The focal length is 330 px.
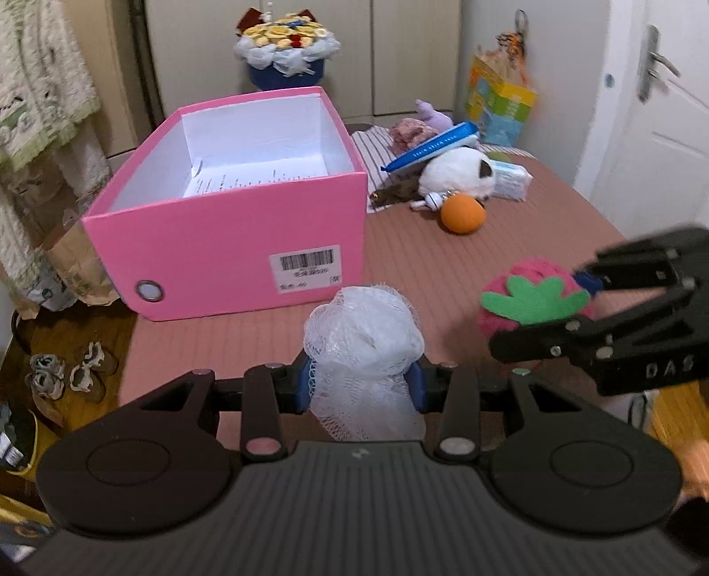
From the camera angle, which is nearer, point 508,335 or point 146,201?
point 508,335

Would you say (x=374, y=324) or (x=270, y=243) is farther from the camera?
(x=270, y=243)

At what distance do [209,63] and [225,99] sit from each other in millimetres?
635

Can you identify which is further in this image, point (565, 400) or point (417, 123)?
point (417, 123)

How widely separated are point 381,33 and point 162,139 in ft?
2.98

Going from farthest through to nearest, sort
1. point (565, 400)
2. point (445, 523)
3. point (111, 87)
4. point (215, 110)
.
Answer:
point (111, 87)
point (215, 110)
point (565, 400)
point (445, 523)

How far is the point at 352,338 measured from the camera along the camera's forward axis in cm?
11.8

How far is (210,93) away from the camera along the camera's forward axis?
33.45 inches

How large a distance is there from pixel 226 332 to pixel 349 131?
45.4 centimetres

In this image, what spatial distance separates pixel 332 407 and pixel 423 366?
37 millimetres

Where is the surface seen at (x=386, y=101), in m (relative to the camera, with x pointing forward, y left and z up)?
(1.069, -0.102, 0.614)

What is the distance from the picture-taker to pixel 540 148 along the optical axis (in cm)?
77.4

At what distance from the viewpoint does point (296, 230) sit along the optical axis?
0.695 ft

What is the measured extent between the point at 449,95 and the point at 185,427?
134.1 centimetres

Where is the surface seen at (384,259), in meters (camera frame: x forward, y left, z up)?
(0.305, -0.025, 0.013)

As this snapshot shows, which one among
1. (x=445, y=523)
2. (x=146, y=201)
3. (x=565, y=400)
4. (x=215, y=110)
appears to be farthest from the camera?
(x=215, y=110)

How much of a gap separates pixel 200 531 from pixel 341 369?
8.0 cm

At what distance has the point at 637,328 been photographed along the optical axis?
0.324 feet

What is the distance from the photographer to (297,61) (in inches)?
25.52

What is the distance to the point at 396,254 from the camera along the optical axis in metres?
0.31

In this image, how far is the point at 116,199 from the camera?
0.21 metres

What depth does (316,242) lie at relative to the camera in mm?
222

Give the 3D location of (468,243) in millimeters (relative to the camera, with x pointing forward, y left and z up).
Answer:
(324, -112, 31)
